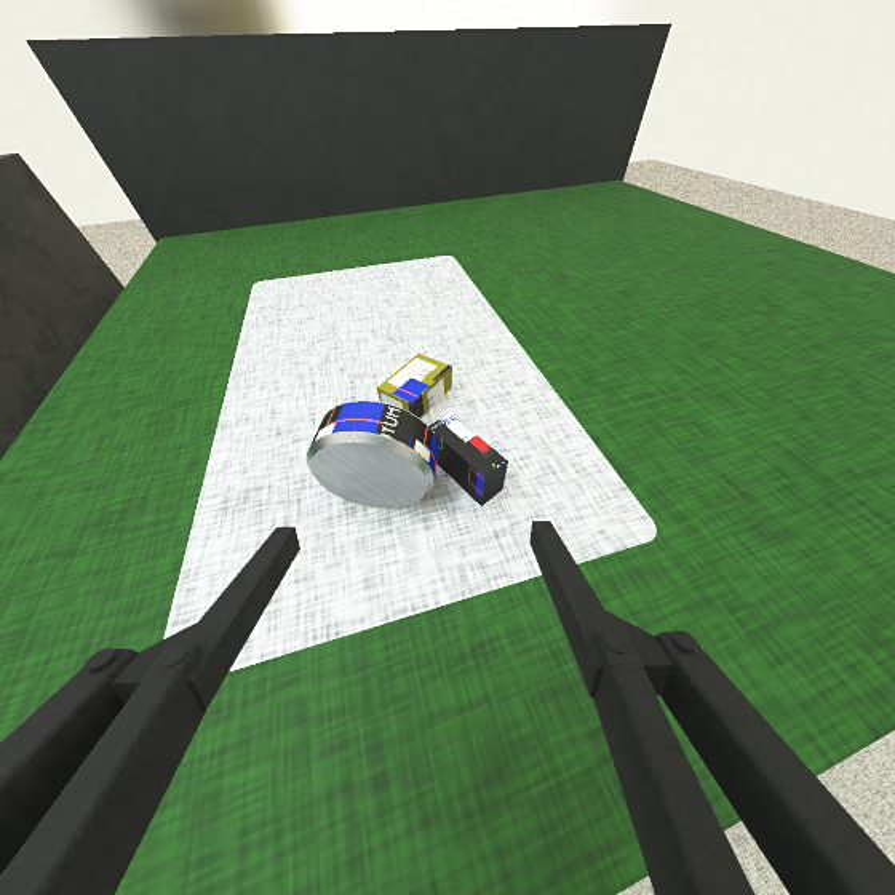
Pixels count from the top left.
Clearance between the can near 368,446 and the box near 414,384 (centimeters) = 5.5
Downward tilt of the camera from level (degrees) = 51
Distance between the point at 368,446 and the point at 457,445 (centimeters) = 7.2
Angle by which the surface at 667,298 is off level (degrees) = 0
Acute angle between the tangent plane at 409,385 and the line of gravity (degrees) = 90
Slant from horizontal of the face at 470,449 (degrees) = 1
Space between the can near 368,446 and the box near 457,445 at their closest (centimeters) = 0.8
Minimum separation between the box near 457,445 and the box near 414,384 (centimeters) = 4.0
